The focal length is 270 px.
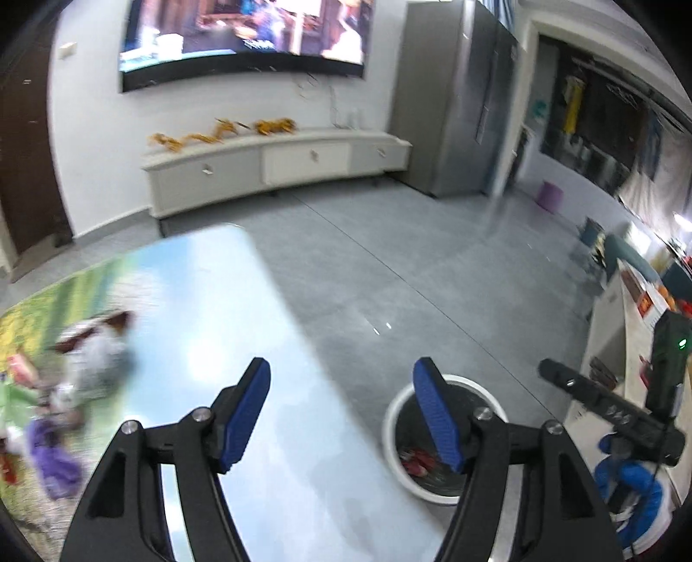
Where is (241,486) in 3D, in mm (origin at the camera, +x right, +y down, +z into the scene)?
(-74, 144, 146)

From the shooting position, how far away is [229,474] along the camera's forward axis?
0.151 meters

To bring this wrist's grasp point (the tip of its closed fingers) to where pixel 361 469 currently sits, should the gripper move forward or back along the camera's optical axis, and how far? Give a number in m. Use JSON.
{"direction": "forward", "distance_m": 0.039}

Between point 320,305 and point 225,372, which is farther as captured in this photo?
point 320,305

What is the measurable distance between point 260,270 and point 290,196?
1.421m

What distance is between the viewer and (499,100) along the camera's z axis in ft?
5.102

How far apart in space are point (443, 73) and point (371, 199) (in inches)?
44.75

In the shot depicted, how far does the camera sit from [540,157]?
8.454 ft

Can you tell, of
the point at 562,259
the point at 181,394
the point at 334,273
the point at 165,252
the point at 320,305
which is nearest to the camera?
the point at 181,394

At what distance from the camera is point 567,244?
1878 millimetres

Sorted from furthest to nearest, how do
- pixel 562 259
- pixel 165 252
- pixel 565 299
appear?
pixel 562 259 → pixel 565 299 → pixel 165 252

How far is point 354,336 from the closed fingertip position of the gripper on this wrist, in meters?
0.721

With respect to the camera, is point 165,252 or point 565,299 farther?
point 565,299

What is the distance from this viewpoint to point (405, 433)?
526 mm

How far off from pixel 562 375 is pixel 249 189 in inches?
59.56

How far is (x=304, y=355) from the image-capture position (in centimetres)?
24.3

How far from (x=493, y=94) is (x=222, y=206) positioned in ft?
7.453

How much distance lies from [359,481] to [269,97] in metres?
1.779

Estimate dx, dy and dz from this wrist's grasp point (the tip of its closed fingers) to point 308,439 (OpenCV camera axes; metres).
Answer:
(-0.027, 0.081, 0.053)

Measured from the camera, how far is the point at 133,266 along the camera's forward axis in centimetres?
30.0

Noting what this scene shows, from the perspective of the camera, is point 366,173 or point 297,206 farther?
point 366,173

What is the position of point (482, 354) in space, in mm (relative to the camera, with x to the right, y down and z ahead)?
(497, 224, 826)

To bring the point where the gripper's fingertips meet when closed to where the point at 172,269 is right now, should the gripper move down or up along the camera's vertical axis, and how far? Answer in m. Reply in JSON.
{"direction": "up", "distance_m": 0.064}

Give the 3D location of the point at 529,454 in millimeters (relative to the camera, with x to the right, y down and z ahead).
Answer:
(59, 52, 57)

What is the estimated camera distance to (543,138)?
2430 millimetres

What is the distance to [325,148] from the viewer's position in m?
1.446
